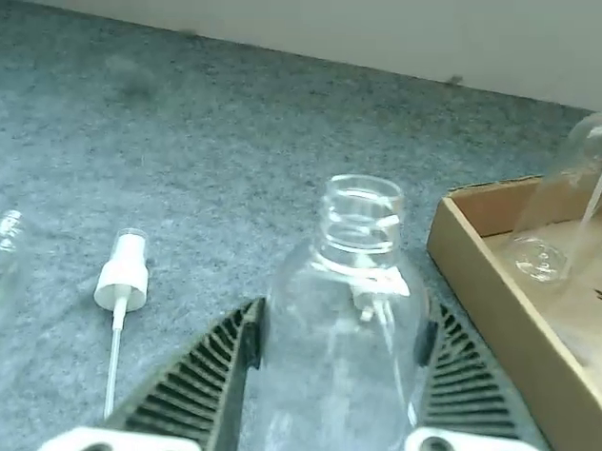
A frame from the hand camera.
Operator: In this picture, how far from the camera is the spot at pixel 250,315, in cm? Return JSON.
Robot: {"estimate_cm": 11.6}
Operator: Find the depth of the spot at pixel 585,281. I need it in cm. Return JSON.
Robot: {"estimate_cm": 24.1}
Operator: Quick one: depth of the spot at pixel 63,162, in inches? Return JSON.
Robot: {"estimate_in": 11.6}
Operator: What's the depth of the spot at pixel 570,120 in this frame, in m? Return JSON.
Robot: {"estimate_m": 0.368}
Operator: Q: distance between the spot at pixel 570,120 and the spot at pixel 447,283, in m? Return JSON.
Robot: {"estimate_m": 0.234}
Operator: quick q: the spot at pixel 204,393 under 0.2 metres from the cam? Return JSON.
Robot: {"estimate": true}
